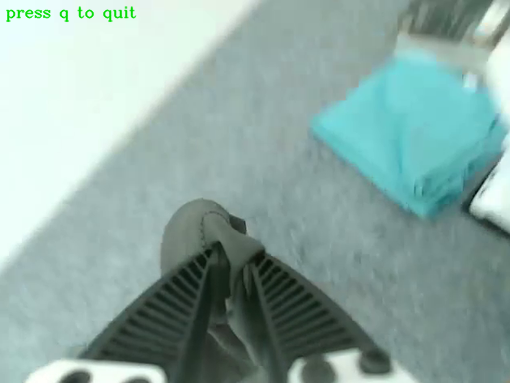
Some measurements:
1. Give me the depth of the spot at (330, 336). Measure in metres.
0.086
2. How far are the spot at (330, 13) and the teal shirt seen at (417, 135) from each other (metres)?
0.266
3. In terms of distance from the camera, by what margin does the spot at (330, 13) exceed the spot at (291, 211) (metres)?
0.137
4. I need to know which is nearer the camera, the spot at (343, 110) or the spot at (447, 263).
spot at (447, 263)
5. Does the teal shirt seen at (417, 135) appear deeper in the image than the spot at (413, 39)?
No.
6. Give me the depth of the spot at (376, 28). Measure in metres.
0.504
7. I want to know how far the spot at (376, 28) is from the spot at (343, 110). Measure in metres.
0.160
